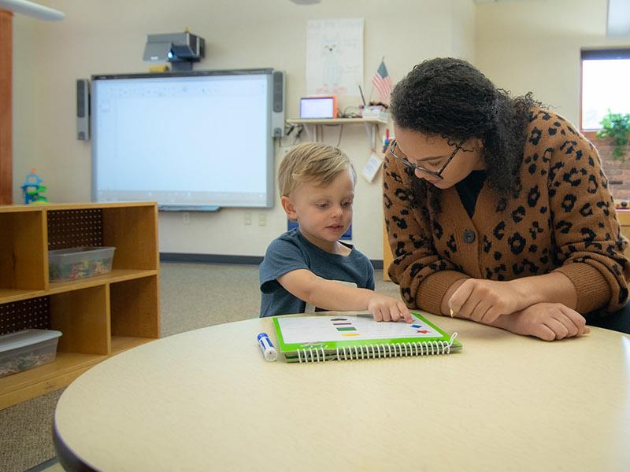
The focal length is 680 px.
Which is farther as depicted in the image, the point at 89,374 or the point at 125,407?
the point at 89,374

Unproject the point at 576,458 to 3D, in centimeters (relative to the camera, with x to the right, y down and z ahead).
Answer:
(23, 20, 58)

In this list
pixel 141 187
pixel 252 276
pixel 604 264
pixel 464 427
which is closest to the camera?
pixel 464 427

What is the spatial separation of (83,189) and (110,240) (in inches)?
183

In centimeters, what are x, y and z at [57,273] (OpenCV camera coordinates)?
(-105, 16, 310)

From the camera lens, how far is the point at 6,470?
212 cm

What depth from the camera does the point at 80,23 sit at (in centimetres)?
789

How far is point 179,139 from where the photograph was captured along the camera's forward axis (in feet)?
24.1

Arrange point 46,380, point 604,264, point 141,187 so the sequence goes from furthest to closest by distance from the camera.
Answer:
1. point 141,187
2. point 46,380
3. point 604,264

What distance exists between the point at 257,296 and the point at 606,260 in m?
4.14

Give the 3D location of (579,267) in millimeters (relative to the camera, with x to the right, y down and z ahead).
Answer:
(497, 59, 1219)

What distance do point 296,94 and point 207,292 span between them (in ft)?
8.00

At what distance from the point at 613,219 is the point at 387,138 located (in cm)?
533

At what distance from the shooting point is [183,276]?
6423mm

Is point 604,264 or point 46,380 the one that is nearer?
point 604,264

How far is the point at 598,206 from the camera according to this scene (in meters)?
1.26

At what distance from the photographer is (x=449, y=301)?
3.93 feet

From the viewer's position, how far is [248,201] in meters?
7.12

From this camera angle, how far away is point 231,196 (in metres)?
7.20

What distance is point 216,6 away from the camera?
7.28m

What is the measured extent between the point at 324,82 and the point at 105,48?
255 cm

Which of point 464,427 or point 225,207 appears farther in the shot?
point 225,207

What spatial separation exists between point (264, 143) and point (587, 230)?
584 cm
